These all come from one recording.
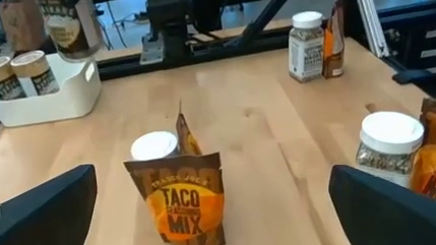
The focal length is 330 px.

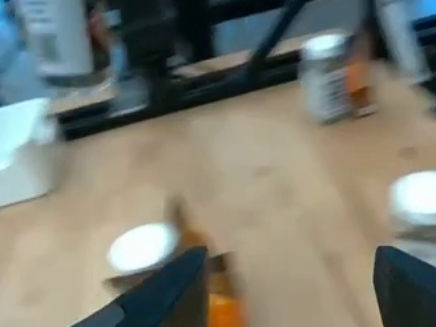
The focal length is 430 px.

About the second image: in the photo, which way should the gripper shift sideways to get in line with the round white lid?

Right

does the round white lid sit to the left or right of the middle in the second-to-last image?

Right

